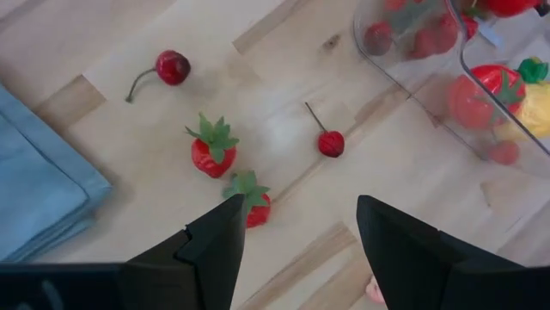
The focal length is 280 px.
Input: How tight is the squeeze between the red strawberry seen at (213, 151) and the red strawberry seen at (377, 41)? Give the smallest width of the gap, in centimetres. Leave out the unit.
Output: 13.5
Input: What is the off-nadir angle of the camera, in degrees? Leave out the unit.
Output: 17
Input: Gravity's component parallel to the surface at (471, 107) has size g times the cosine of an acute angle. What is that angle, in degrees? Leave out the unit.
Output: 9
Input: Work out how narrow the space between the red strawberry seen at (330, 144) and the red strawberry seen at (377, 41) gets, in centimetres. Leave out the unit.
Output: 6.9
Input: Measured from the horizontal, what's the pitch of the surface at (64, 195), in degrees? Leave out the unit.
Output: 10
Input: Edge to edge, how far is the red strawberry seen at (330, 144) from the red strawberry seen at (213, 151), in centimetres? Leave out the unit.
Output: 6.8
